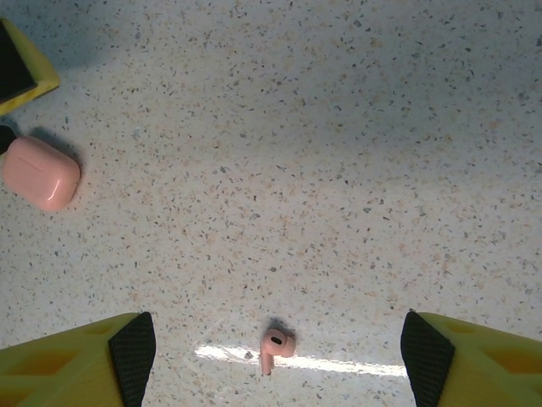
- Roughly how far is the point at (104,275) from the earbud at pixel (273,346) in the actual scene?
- About 5.5 inches
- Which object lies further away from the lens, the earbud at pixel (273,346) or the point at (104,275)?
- The point at (104,275)
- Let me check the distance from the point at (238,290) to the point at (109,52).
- About 7.8 inches
